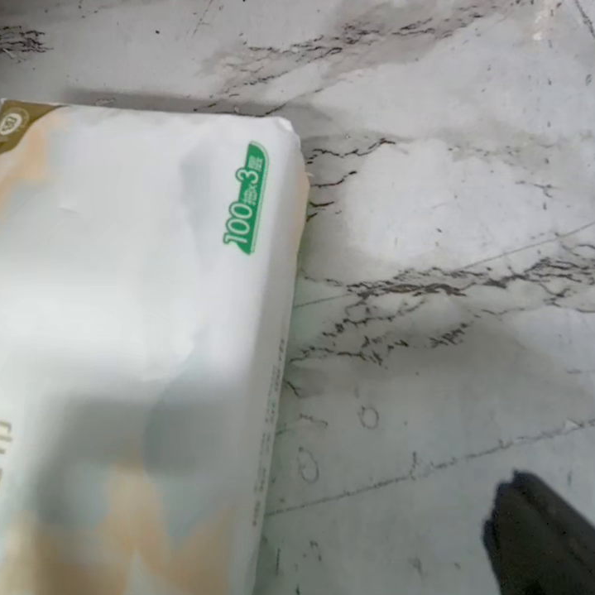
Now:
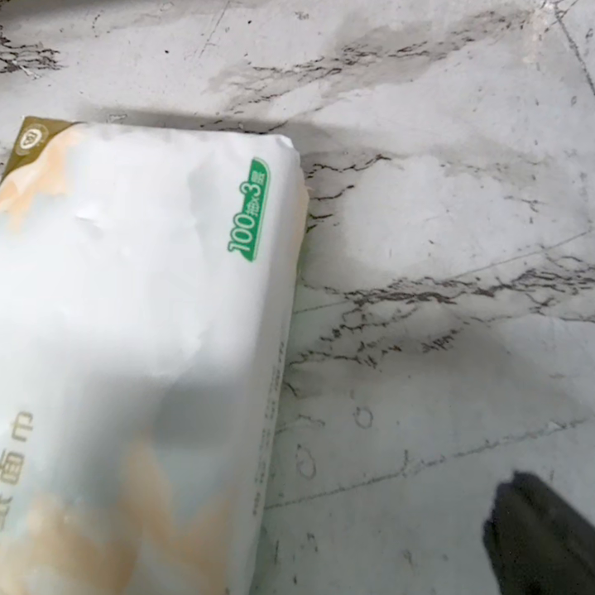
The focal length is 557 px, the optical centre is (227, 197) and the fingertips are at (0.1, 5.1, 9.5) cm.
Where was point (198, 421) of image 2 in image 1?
[192, 428]
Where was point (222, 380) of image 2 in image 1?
[217, 383]
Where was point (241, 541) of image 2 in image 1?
[239, 556]
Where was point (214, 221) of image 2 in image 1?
[208, 210]
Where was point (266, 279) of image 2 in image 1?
[264, 272]
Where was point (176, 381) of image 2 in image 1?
[168, 385]
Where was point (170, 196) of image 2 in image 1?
[161, 184]
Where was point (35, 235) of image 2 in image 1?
[15, 227]
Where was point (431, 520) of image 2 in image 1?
[442, 525]
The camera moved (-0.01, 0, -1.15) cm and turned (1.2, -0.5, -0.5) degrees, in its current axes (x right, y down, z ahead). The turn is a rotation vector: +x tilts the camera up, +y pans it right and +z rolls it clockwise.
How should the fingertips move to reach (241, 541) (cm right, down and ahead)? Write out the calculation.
In image 1: (239, 556)
Lens distortion: small
With the camera's turn undone = (239, 556) rotated by (-1.2, 0.5, 0.5) degrees = (241, 573)
Disparity in y = 573 - 541 = 32 px
Pixels from centre = 573 - 197 = 376 px
Depth = (focal length * move down - pixels from centre * move ahead) / disparity = (557 * 0 - 376 * (-1.15)) / 32 = (0 - (-432.4)) / 32 = 432.4 / 32 = 13.5 cm
Right of the camera ≈ 0.3 cm
Down from the camera ≈ 7.8 cm
From the fingertips = (right, down, depth) - fingertips = (0.3, 7.8, 13.5) - (0.1, 5.1, 9.5) = (0.2, 2.7, 4.0) cm
Between the fingers? no
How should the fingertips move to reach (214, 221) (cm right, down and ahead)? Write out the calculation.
In image 1: (208, 210)
Lens distortion: small
With the camera's turn undone = (208, 210) rotated by (-1.2, 0.5, 0.5) degrees = (213, 222)
Disparity in x = 213 - 214 = -1 px, too small to triangulate
Estimated depth ≈ 14.7 cm
Right of the camera = (x - centre x) * depth / focal length = (214 - 227) * 14.7 / 557 = -0.3 cm
Down from the camera = (y - centre y) * depth / focal length = (221 - 197) * 14.7 / 557 = 0.6 cm
From the fingertips = (right, down, depth) - fingertips = (-0.3, 0.6, 14.7) - (0.1, 5.1, 9.5) = (-0.4, -4.5, 5.2) cm
Between the fingers? no
